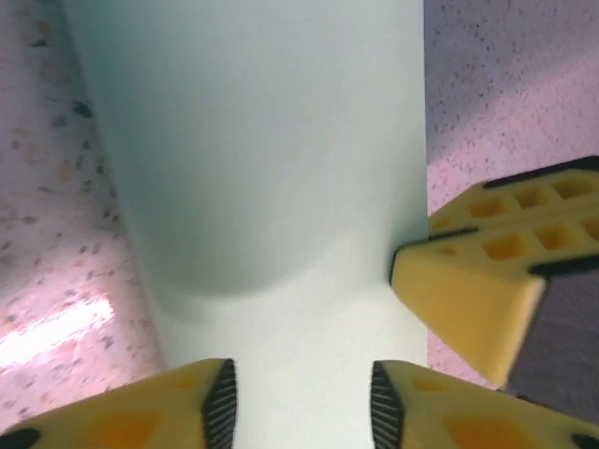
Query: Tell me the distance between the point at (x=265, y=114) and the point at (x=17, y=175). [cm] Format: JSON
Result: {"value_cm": 5.6}
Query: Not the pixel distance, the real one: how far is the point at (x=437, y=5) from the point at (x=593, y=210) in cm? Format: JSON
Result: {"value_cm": 11.5}
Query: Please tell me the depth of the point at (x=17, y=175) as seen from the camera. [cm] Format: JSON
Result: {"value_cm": 10.1}
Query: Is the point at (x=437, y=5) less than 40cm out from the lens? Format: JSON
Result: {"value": true}
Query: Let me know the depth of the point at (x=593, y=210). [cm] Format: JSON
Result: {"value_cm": 12.0}
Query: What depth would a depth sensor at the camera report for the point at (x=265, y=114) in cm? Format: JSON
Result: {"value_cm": 9.8}
